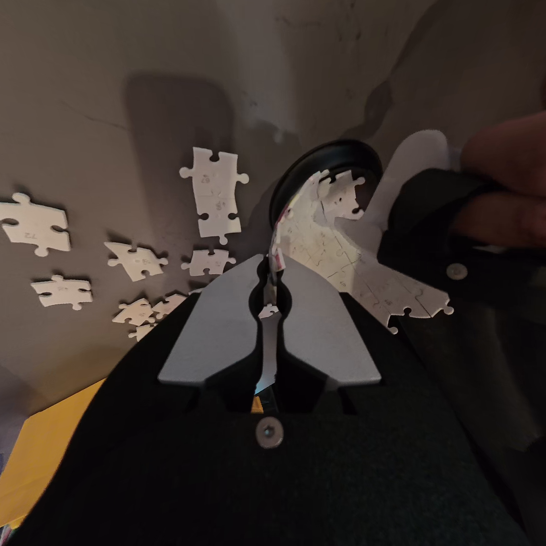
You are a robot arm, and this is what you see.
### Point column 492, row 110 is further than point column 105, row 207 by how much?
1.1 inches.

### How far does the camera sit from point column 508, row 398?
12.5 inches.

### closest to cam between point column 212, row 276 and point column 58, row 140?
Point column 58, row 140.

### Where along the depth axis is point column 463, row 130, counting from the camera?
6.5 inches.

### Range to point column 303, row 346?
2.8 inches.

